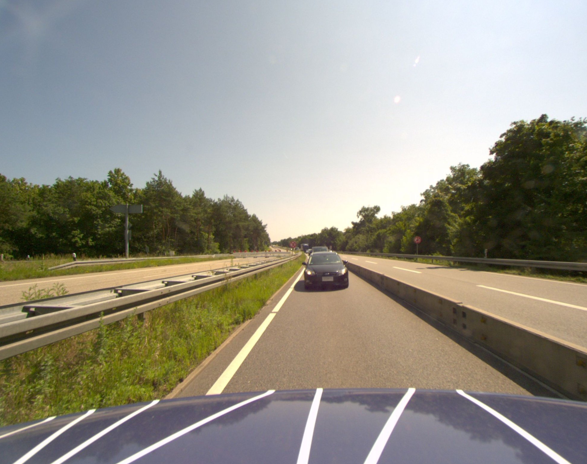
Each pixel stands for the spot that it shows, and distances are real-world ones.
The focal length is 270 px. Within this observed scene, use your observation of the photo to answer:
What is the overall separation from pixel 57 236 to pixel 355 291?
5049 cm

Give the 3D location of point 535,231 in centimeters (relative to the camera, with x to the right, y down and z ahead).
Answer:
(1615, -3, 1660)

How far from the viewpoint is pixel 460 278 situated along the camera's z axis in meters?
13.0

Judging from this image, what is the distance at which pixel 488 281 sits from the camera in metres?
11.7

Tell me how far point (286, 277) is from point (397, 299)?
7.88m

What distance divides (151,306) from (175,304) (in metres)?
0.75

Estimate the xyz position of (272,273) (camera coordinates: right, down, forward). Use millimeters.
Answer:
(-1029, 2238, 14350)

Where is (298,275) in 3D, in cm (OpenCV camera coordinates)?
(40, 288, 1765)

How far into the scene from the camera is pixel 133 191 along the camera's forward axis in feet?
182

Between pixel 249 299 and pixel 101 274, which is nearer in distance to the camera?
pixel 249 299

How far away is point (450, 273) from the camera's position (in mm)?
15449

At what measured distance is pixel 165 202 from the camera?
2130 inches

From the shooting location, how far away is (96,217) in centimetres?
4903

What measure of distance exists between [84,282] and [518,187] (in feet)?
94.1

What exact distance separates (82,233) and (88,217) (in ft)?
9.47

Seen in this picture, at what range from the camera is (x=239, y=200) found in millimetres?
80626

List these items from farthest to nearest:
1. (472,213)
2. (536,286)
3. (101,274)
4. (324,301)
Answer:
(472,213) > (101,274) > (536,286) > (324,301)

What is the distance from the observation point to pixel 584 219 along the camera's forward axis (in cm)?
1930

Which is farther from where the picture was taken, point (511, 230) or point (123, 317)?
point (511, 230)

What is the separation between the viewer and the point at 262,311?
752cm

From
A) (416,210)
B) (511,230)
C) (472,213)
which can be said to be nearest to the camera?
(511,230)

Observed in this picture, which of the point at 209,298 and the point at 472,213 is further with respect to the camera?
the point at 472,213

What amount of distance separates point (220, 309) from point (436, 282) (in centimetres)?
1010
